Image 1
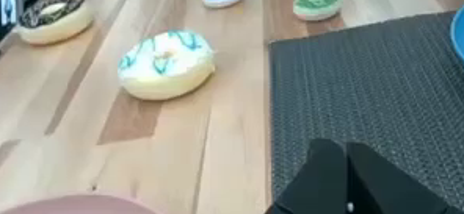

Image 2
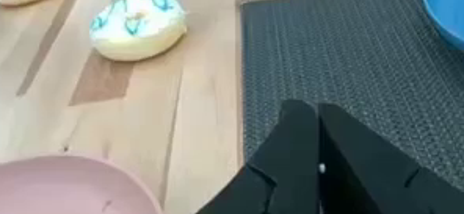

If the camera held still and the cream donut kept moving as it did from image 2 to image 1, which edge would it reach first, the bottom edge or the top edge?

The bottom edge.

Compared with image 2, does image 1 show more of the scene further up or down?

Up.

